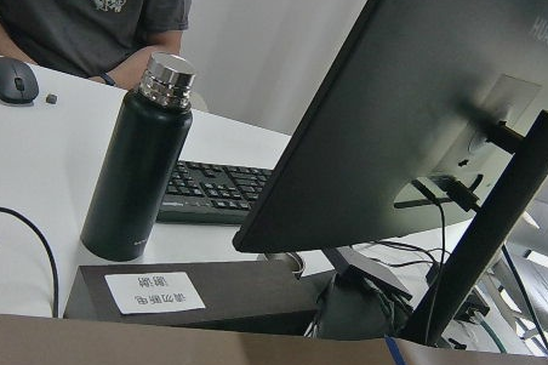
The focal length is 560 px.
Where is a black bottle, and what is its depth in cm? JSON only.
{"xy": [152, 126], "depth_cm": 54.2}
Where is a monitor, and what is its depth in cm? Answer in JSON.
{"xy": [469, 39], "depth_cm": 46.8}
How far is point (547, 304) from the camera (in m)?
1.76
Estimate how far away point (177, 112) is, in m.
0.55
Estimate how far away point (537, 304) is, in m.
1.73
